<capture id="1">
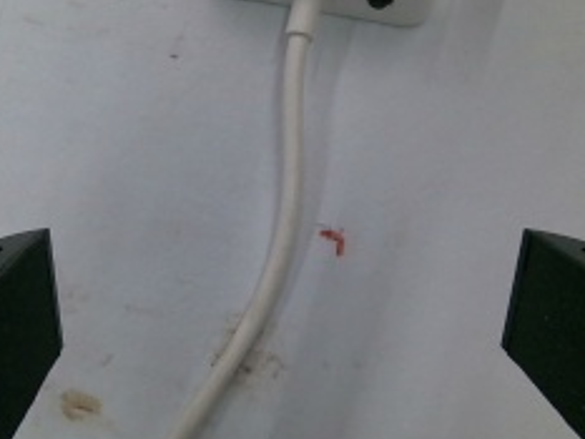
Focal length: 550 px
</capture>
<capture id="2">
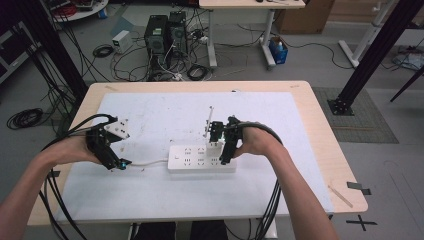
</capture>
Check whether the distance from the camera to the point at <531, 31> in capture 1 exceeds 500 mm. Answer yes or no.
No.
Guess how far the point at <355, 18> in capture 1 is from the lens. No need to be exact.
The scene depth at the point at <355, 18> in capture 1 is 207 mm.
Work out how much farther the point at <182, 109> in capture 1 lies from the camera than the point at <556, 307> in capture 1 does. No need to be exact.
The point at <182, 109> in capture 1 is farther from the camera than the point at <556, 307> in capture 1 by 109 mm.
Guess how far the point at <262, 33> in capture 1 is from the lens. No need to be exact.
The depth of the point at <262, 33> in capture 1 is 209 mm.
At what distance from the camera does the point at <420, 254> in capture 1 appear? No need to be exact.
Along the camera's viewing axis, the point at <420, 254> in capture 1 is 196 mm out.
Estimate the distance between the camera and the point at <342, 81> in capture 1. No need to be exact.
The picture puts the point at <342, 81> in capture 1 at a depth of 205 mm.
